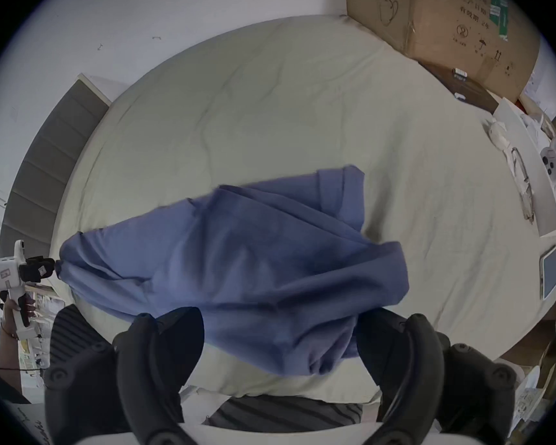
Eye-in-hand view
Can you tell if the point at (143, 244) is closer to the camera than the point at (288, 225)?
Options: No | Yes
No
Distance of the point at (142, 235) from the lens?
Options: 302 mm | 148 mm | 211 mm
211 mm
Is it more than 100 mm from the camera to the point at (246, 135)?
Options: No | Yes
Yes
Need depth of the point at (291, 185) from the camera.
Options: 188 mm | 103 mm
188 mm
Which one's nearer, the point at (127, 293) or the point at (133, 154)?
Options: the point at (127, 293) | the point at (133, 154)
the point at (127, 293)
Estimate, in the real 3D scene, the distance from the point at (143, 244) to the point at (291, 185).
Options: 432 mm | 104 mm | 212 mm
212 mm
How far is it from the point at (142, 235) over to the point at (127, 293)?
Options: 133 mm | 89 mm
89 mm
